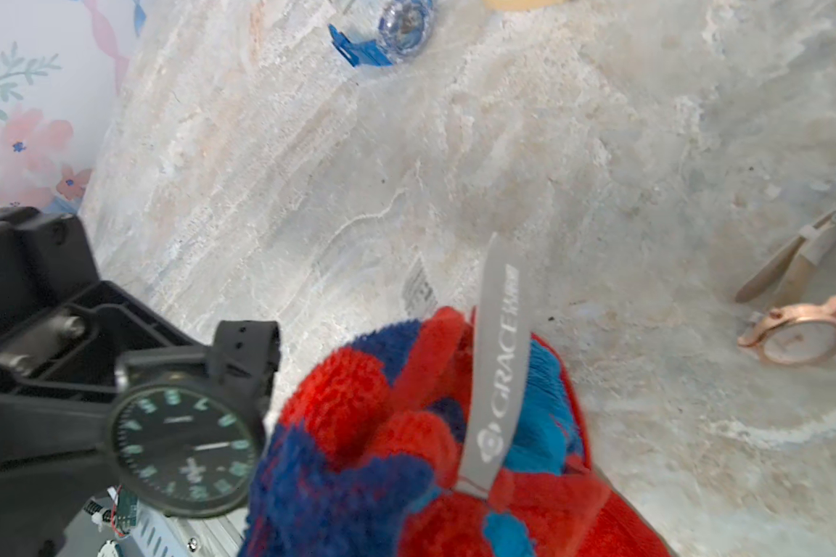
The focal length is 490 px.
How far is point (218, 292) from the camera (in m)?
0.422
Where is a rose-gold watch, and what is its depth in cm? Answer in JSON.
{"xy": [794, 335], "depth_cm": 19.8}
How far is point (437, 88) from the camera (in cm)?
32.6
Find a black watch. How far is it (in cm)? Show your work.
Location: (185, 428)
Edges: (174, 514), (200, 345)
Size in the image = √((200 − 174)² + (514 − 345)²) = 171 px
Actual size ≈ 4.2 cm
Distance from the camera = focal length × actual size / size in the image = 490 × 4.2 / 171 = 12.0 cm
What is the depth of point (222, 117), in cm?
45.6
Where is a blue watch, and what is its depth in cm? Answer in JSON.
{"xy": [408, 14], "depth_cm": 31.6}
